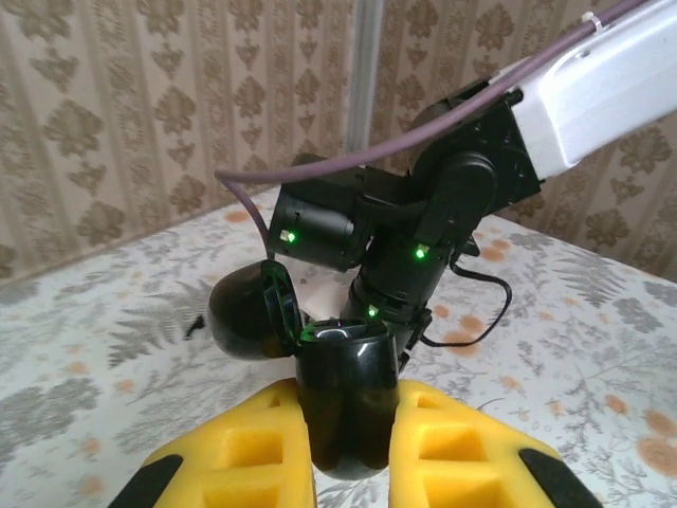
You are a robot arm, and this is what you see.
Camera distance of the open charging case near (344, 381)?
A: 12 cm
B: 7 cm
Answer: B
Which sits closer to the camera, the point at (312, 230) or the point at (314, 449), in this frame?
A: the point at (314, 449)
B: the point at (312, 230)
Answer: A
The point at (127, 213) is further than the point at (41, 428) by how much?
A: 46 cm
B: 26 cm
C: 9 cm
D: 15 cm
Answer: B
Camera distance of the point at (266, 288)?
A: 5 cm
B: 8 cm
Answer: B
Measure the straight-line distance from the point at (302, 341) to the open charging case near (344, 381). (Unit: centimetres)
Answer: 1 cm
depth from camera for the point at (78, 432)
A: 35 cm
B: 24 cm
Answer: A
